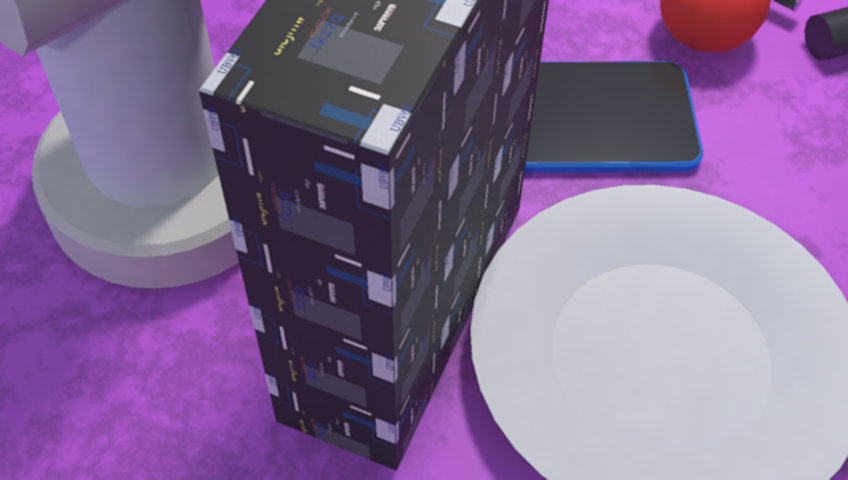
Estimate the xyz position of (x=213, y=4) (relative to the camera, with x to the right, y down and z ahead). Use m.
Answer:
(-0.126, -0.141, 0.639)

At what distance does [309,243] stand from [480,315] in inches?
6.53

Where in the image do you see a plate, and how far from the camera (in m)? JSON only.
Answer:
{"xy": [663, 342], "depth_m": 0.505}

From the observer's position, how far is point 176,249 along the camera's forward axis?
0.498 metres

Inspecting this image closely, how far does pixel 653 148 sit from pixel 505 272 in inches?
4.68

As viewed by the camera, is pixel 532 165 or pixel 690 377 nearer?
pixel 690 377

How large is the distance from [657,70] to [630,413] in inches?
8.38

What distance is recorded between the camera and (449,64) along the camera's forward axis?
320 mm

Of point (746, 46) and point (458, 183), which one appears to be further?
point (746, 46)

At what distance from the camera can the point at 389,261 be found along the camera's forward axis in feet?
1.098

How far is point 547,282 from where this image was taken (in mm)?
517

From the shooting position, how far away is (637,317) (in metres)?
0.512

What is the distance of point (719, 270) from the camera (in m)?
0.525

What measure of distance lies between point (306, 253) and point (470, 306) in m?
0.170

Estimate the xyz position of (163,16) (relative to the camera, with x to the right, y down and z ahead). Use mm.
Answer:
(-104, -89, 425)

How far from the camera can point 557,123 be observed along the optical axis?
57.7 cm

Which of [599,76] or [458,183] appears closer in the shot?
[458,183]

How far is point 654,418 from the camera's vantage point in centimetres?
48.2
